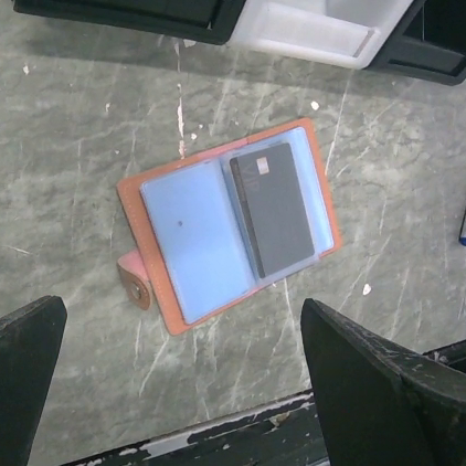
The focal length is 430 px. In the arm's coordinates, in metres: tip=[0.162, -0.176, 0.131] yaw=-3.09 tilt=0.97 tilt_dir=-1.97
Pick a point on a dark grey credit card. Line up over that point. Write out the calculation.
Dark grey credit card: at (272, 210)
Where the gripper would land: (94, 283)
Gap right in the picture ≈ 0.124 m
Gap up in the picture ≈ 0.046 m
Picture right, in the arm's axes = (cos(yaw), sin(yaw)) = (cos(-3.09), sin(-3.09)) = (-0.999, -0.052)
Picture up, in the arm's axes = (-sin(yaw), cos(yaw)) = (0.052, -0.999)
Move = gap right * picture right + gap up * picture up = 0.124 * (-0.999, -0.052) + 0.046 * (0.052, -0.999) = (-0.121, -0.052) m
Target = tip + move = (0.162, -0.176) + (-0.121, -0.052) = (0.041, -0.228) m
Distance to move = sqrt((-0.121)^2 + (-0.052)^2) = 0.132 m
Lined up before the move (within 0.02 m)? 0.132 >= 0.02, so no
